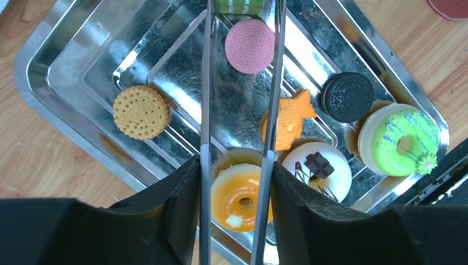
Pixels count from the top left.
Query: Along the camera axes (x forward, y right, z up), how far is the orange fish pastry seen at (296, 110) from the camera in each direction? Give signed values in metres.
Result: (0.215, 0.053, 0.022)
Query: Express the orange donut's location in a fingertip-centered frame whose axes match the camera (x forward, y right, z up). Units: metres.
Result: (0.063, -0.002, -0.029)
